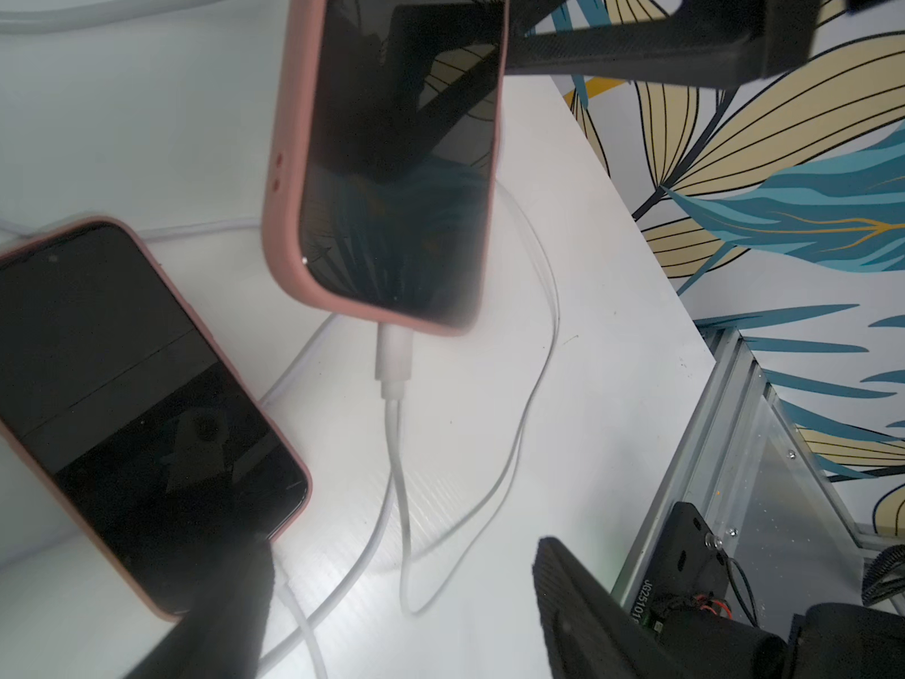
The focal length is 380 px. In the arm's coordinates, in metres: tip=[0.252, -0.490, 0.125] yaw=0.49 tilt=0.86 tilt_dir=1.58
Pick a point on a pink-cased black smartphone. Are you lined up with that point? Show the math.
Pink-cased black smartphone: pixel (65, 333)
Spot straight below the gripper: (305, 505)
Error right in the picture ≈ -0.098 m
Error up in the picture ≈ 0.065 m
Picture right, in the arm's axes = (cos(yaw), sin(yaw)) = (cos(0.49), sin(0.49)) = (0.882, 0.471)
Picture up, in the arm's axes = (-sin(yaw), cos(yaw)) = (-0.471, 0.882)
Move = error right * picture right + error up * picture up = -0.098 * (0.882, 0.471) + 0.065 * (-0.471, 0.882) = (-0.117, 0.011) m
Goal = tip + move = (0.252, -0.490) + (-0.117, 0.011) = (0.135, -0.479) m
Distance to move = sqrt((-0.117)^2 + 0.011^2) = 0.118 m
Lined up (within 0.02 m)? 0.118 >= 0.02, so no
